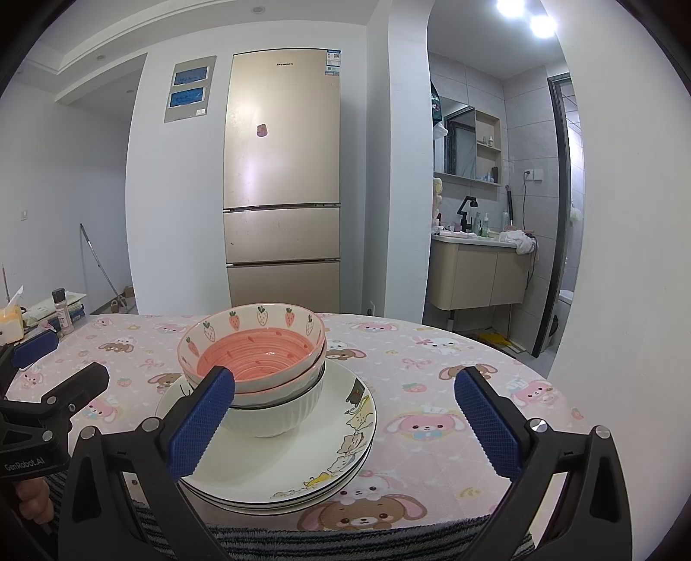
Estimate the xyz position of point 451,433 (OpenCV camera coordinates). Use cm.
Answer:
(11.4, 15.2, 23.9)

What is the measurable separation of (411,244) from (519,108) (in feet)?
5.378

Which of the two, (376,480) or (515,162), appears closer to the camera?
(376,480)

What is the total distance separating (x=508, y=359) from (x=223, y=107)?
189.7 centimetres

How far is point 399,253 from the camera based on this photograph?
1.327 metres

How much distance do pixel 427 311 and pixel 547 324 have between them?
98.2 centimetres

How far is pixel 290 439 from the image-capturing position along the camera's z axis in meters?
0.227

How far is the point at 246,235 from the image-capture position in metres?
1.091

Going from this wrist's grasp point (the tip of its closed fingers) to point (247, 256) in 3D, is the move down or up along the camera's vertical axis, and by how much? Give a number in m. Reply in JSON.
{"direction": "up", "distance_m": 0.190}

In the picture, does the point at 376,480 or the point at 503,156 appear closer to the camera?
the point at 376,480

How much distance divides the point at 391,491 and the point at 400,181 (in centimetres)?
127.9

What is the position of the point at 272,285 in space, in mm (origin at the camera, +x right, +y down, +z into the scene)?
(-326, -28, 1173)

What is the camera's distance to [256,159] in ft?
3.278

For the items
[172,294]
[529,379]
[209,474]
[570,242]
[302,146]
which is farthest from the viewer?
[570,242]

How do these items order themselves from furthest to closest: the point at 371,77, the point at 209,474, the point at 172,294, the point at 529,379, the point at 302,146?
the point at 172,294 → the point at 371,77 → the point at 302,146 → the point at 529,379 → the point at 209,474

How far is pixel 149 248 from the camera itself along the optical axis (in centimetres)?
145.1

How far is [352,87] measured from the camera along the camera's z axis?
1.393 m

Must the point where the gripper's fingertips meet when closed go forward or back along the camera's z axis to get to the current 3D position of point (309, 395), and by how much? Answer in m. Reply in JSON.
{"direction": "forward", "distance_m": 0.053}

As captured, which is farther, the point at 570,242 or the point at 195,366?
the point at 570,242

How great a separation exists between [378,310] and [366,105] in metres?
1.337

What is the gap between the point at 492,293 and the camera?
1514 mm

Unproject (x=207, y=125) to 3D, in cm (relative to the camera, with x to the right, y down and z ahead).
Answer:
(-87.8, -106.1, 129.1)

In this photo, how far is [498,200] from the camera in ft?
5.830

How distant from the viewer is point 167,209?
1404mm

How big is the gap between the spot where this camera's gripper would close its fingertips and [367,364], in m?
0.261

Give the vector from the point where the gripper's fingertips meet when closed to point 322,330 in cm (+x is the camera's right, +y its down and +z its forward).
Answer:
(-1.9, -0.5, 8.4)

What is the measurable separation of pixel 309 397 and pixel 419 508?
134mm
